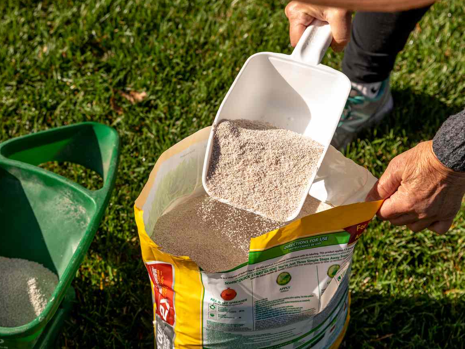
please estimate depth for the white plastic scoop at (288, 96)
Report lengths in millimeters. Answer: The camera is 1195mm from the white plastic scoop at (288, 96).
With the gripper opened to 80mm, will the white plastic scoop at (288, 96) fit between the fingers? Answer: No.
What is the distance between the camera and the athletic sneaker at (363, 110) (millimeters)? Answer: It's 1484mm away.
